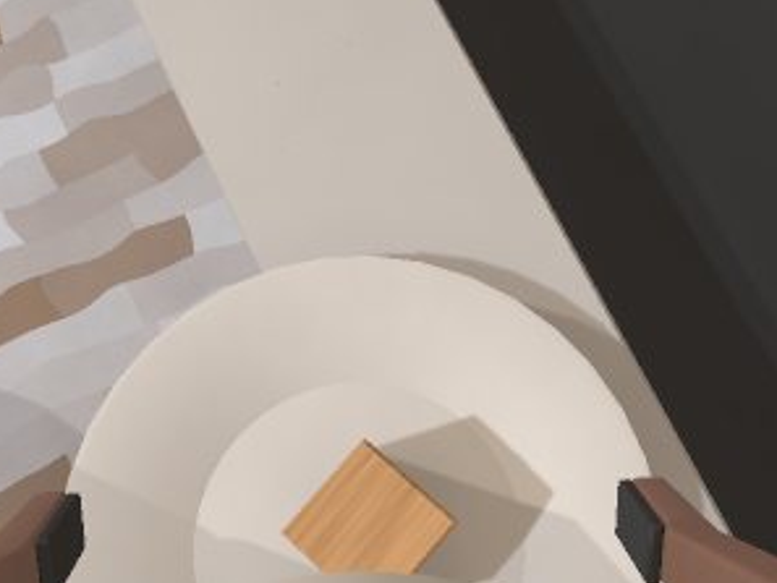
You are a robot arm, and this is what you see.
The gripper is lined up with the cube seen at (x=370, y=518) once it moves 0 inches right and 2 inches down.
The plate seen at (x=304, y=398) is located 6 inches from the end effector's fingertips.
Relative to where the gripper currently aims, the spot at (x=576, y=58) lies 5 inches right and 4 inches up.
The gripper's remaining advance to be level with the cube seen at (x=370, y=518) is 4 inches.
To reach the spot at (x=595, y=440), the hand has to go right.
